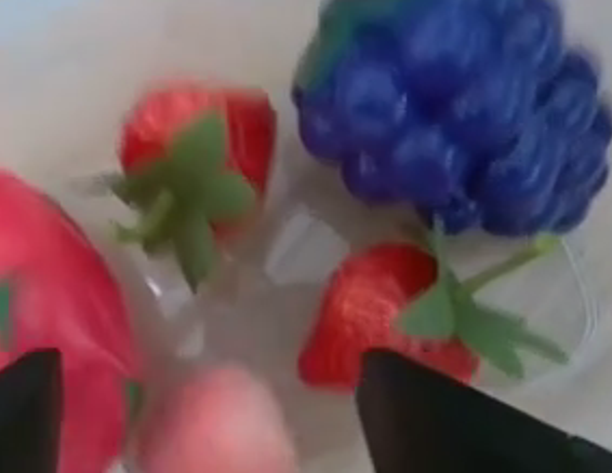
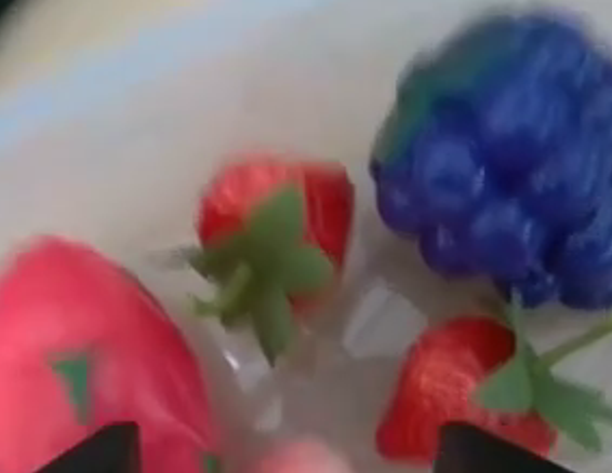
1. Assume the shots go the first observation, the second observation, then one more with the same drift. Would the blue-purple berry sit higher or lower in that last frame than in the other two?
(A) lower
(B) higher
A
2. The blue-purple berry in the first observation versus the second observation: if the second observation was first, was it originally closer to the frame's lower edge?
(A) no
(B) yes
B
